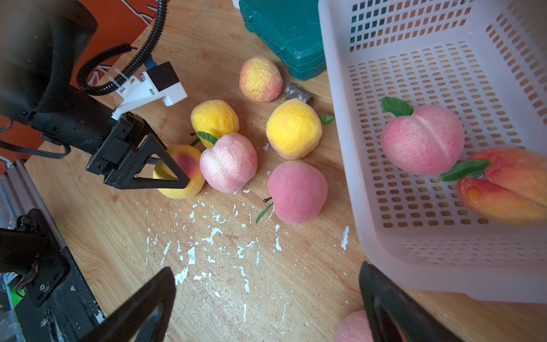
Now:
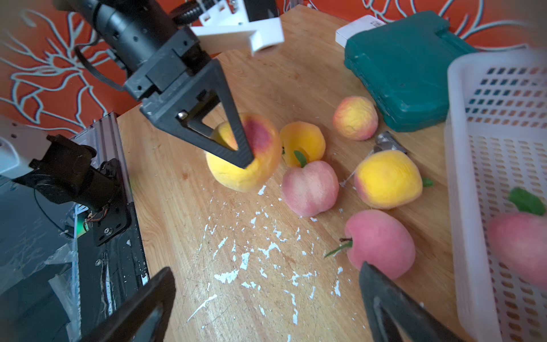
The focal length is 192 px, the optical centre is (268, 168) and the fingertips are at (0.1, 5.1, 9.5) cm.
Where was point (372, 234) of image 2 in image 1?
[282, 185]
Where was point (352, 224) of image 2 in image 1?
[269, 182]
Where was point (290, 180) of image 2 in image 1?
[203, 163]
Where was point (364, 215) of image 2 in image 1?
[276, 170]
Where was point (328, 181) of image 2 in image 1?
[239, 151]
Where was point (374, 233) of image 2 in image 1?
[283, 183]
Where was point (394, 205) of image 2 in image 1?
[305, 151]
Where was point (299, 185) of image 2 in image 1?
[212, 164]
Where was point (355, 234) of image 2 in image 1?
[271, 190]
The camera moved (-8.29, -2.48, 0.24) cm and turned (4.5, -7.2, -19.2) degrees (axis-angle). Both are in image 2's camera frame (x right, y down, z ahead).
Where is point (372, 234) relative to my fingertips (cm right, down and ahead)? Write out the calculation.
Match in image 1: (282, 185)
Lens distortion: small
With the camera's turn undone = (282, 185) rotated by (-4.5, 7.2, 19.2) degrees = (297, 208)
Parallax in x = 297 - 372 = -75 px
Pixels from centre = 297 - 268 = 29 px
Depth = (focal length × move right - pixels from centre × move ahead) / parallax = (192 × (-8.29) - 29 × 0.24) / (-75) = (-1591.68 - 6.96) / (-75) = -1598.64 / (-75) = 21.3 cm
Right of the camera ≈ 11.6 cm
Down from the camera ≈ 6.9 cm
From the fingertips = (right, down, depth) - fingertips = (11.6, 6.9, 21.3) - (0.1, 5.1, 9.5) = (11.5, 1.8, 11.8) cm
Is that point where the fingertips would close? no
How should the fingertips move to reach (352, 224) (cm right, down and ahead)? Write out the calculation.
Match in image 1: (269, 182)
Lens distortion: small
With the camera's turn undone = (269, 182) rotated by (-4.5, 7.2, 19.2) degrees = (286, 201)
Parallax in x = 286 - 352 = -66 px
Pixels from centre = 286 - 268 = 18 px
Depth = (focal length × move right - pixels from centre × move ahead) / parallax = (192 × (-8.29) - 18 × 0.24) / (-66) = (-1591.68 - 4.32) / (-66) = -1596 / (-66) = 24.2 cm
Right of the camera ≈ 10.5 cm
Down from the camera ≈ 6.5 cm
From the fingertips = (right, down, depth) - fingertips = (10.5, 6.5, 24.2) - (0.1, 5.1, 9.5) = (10.4, 1.4, 14.7) cm
Is that point where the fingertips would close? no
